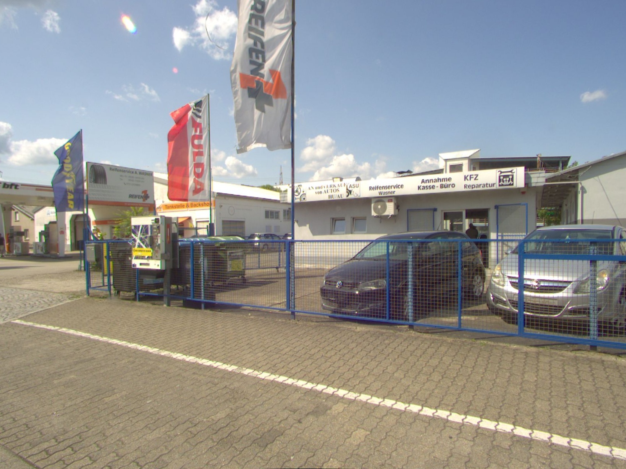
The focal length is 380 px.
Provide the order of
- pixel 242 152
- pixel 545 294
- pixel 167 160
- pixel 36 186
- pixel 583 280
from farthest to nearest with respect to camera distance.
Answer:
1. pixel 36 186
2. pixel 167 160
3. pixel 242 152
4. pixel 545 294
5. pixel 583 280

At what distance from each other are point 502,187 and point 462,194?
1.50 m

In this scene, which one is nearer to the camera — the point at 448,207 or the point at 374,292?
the point at 374,292

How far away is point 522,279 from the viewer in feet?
17.8

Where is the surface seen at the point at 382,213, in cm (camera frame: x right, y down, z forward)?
(265, -76, 1476)

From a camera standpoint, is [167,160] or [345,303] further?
[167,160]

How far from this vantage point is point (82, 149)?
56.0ft

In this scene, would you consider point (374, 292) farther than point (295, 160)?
No

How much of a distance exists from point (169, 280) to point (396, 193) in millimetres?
9080

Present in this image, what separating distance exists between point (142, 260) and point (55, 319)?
1784 mm

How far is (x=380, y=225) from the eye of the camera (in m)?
15.4

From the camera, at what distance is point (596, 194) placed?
27697 millimetres

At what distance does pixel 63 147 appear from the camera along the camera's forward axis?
16732 mm

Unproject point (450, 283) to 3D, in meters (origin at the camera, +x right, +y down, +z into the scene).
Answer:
(1.74, 0.61, 4.90)

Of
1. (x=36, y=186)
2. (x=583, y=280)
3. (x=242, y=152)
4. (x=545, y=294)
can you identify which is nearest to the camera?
(x=583, y=280)

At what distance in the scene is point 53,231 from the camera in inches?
1116

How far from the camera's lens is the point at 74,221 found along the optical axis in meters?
41.2

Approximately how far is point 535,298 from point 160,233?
253 inches

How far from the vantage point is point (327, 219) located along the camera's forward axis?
1658cm

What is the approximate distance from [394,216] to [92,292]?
34.5 ft

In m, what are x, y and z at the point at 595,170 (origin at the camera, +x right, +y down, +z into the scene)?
(20.05, -4.34, 27.68)

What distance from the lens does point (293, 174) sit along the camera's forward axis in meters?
6.29

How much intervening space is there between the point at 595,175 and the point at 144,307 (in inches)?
1235
